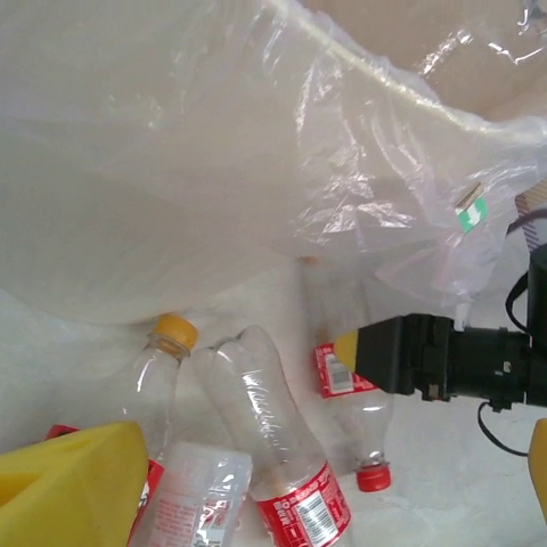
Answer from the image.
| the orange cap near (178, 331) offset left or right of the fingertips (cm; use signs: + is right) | -10.6 |
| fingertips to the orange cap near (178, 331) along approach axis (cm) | 19.0 |
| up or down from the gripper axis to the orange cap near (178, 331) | down |
